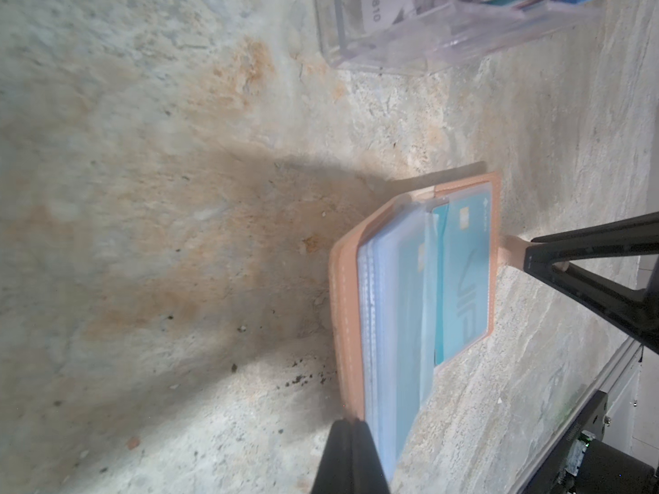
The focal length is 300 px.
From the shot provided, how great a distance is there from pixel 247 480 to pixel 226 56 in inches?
5.72

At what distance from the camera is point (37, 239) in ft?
0.266

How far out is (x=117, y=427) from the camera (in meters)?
0.094

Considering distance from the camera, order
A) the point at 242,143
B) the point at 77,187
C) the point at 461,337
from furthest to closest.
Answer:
the point at 461,337 > the point at 242,143 > the point at 77,187

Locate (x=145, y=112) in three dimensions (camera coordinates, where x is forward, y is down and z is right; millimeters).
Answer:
(91, -36, -52)

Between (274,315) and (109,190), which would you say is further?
(274,315)

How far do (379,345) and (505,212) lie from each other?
0.511 ft

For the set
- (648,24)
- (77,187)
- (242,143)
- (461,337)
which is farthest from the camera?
(648,24)

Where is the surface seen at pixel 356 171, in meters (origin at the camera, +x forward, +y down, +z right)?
(0.131, -0.030, 0.012)

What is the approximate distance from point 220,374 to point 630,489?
0.416 m

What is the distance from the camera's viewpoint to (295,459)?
13.0 cm

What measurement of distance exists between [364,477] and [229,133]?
0.100 meters

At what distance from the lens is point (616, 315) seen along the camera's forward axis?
155 mm

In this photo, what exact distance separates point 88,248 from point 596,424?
547 mm

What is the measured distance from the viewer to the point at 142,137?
0.298 feet

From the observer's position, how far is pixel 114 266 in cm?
9.0

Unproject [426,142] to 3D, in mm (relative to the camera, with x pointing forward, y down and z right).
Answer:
(153, -50, 50)

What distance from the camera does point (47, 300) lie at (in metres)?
0.083

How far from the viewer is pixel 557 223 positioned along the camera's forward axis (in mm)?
255

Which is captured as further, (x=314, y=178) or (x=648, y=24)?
(x=648, y=24)

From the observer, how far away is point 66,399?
8.7 cm

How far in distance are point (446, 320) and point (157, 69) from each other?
6.44 inches

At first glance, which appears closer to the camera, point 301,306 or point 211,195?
point 211,195
